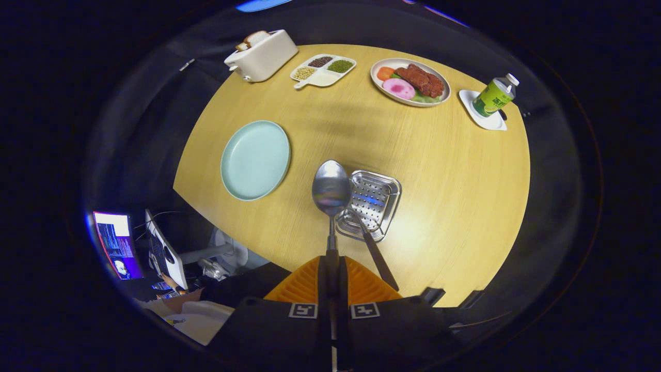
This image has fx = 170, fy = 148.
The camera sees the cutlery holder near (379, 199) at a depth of 30.3 centimetres.
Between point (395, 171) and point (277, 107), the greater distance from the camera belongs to point (277, 107).
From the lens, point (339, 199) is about 15.8 centimetres away.
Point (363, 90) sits 33.5 centimetres from the camera.
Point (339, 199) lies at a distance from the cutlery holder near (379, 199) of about 16.5 centimetres.
